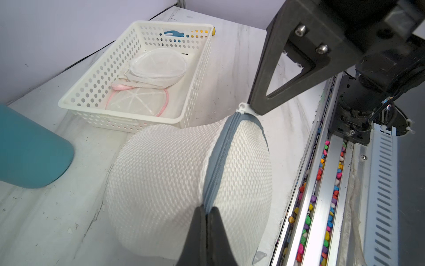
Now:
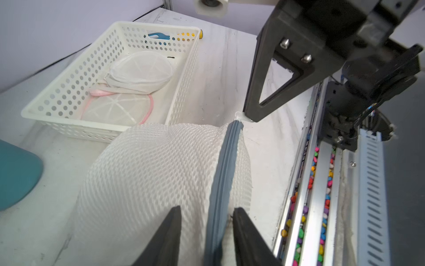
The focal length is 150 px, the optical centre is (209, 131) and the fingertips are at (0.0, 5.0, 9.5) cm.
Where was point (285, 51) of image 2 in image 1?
[299, 40]
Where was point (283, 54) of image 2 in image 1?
[296, 45]
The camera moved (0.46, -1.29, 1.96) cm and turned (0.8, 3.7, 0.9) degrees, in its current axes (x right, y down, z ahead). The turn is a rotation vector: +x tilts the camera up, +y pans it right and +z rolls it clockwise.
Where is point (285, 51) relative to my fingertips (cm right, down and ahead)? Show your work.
In image 1: (299, 40)
Lens distortion: small
With the camera's turn undone = (299, 40) rotated by (-0.8, -3.7, -0.9) degrees = (284, 45)
Shift in y = 45 - 51 = -6 px, too small to triangulate
Depth ≈ 12.9 cm
Right of the camera ≈ 6.6 cm
Down from the camera ≈ -6.4 cm
Offset = (right, down, depth) - fingertips = (6.6, -6.4, 12.9) - (0.0, 5.0, 9.5) = (6.6, -11.4, 3.4) cm
Would the fingertips close on that exact spot? no
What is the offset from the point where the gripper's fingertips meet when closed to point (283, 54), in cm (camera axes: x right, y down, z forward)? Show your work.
In image 1: (296, 45)
Lens distortion: small
With the camera's turn undone = (296, 45) rotated by (-0.8, -3.7, -0.9) degrees = (282, 49)
Shift in y = 49 - 54 = -5 px, too small to triangulate
Depth ≈ 13.4 cm
Right of the camera ≈ 6.7 cm
Down from the camera ≈ -6.4 cm
Offset = (right, down, depth) - fingertips = (6.7, -6.4, 13.4) - (0.0, 5.0, 9.5) = (6.7, -11.4, 3.9) cm
Would the fingertips close on that exact spot? no
